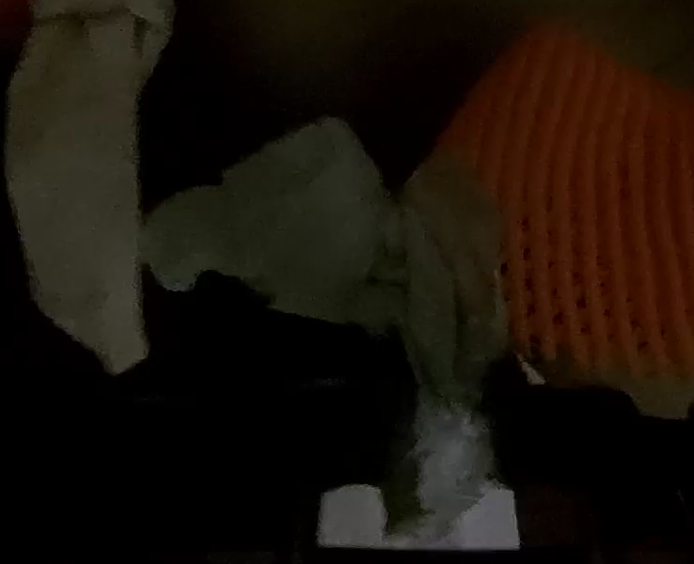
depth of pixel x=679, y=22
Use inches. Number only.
8.0
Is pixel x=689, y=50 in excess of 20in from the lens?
no
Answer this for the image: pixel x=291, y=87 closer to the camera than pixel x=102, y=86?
no
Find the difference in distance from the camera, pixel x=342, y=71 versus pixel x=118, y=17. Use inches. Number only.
1.3
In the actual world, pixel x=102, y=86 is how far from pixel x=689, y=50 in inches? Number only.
7.5
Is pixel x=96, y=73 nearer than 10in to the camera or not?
yes
